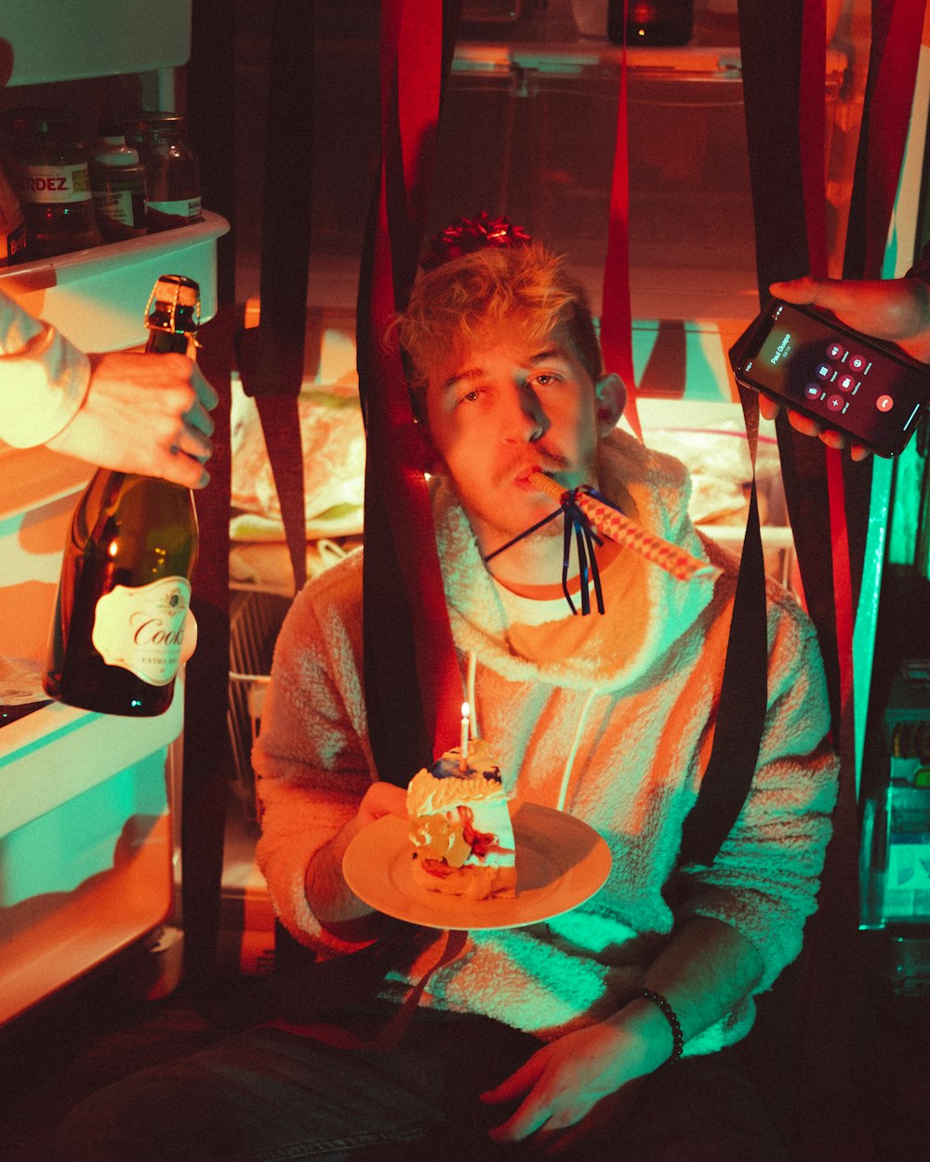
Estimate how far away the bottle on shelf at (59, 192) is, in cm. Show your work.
Endpoints: (37, 108), (64, 254)
True span ~ 14.1 cm
Apparent span = sqrt((64 - 37)**2 + (254 - 108)**2) = 148 px
Focal length ~ 1190 px
Distance = focal length * true span / apparent span = 1190 * 14.1 / 148 = 113.4 cm
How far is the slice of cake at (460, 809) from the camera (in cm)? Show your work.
Endpoints: (452, 749), (481, 900)
True span ~ 14.7 cm
Apparent span = sqrt((481 - 452)**2 + (900 - 749)**2) = 154 px
Distance = focal length * true span / apparent span = 1190 * 14.7 / 154 = 113.6 cm
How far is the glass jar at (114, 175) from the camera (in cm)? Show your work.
Endpoints: (110, 122), (122, 240)
True span ~ 11.8 cm
Apparent span = sqrt((122 - 110)**2 + (240 - 122)**2) = 119 px
Distance = focal length * true span / apparent span = 1190 * 11.8 / 119 = 118.0 cm
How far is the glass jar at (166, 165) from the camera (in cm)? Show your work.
Endpoints: (156, 112), (179, 227)
True span ~ 12.4 cm
Apparent span = sqrt((179 - 156)**2 + (227 - 112)**2) = 117 px
Distance = focal length * true span / apparent span = 1190 * 12.4 / 117 = 126.1 cm
